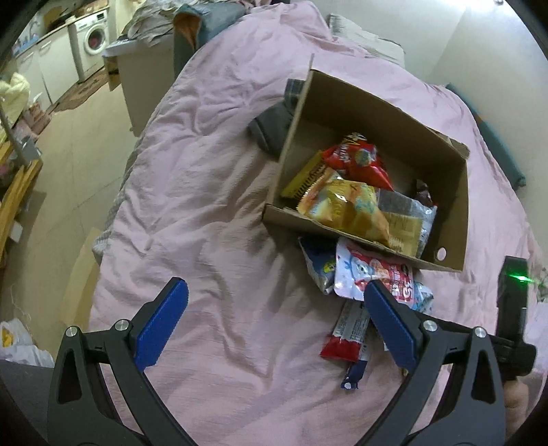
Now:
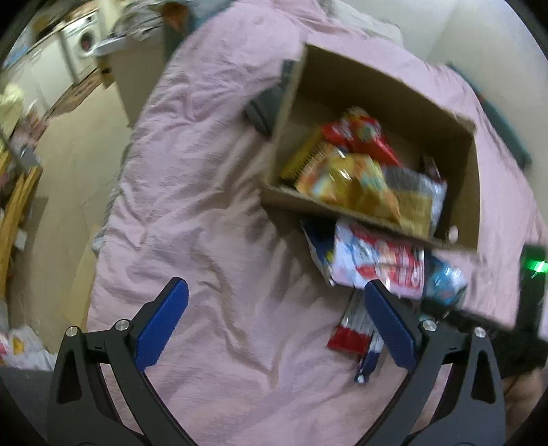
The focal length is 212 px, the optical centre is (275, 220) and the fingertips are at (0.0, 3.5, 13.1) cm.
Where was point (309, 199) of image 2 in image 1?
[307, 219]
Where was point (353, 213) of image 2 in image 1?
[348, 234]
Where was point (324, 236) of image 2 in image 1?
[321, 249]
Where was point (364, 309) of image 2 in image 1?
[355, 321]
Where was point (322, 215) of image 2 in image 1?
[320, 234]
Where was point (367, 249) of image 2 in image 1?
[362, 265]
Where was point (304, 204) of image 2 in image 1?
[303, 223]
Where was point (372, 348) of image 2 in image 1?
[360, 356]
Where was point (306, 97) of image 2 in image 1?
[310, 120]
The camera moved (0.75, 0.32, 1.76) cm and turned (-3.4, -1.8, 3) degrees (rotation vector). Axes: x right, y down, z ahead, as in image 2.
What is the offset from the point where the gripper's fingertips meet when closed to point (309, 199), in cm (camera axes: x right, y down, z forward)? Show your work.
Same point in image 1: (307, 219)
Lens distortion: small
With the camera's turn undone = (307, 219) rotated by (3.4, 1.8, -3) degrees = (313, 205)
Disparity in y = 205 - 199 = 6 px, too small to triangulate
Depth by eye ~ 16.3 cm
Right of the camera = (x - centre x) * depth / focal length = (309 - 275) * 16.3 / 212 = 2.6 cm
Down from the camera = (y - centre y) * depth / focal length = (199 - 220) * 16.3 / 212 = -1.6 cm
From the fingertips = (right, down, depth) - fingertips = (2.6, -1.6, 16.3) - (0.0, 3.5, 13.1) = (2.6, -5.1, 3.2) cm
If I closed now, would that point be between the fingertips? no
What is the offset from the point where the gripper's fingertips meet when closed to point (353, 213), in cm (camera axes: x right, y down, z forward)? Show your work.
Same point in image 1: (348, 234)
Lens distortion: small
With the camera's turn undone = (348, 234) rotated by (3.4, 1.8, -3) degrees = (356, 217)
Disparity in y = 217 - 213 = 4 px, too small to triangulate
Depth by eye ~ 16.5 cm
Right of the camera ~ 6.4 cm
Down from the camera ~ -0.6 cm
From the fingertips = (right, down, depth) - fingertips = (6.4, -0.6, 16.5) - (0.0, 3.5, 13.1) = (6.4, -4.1, 3.4) cm
If I closed now, would that point be between the fingertips? no
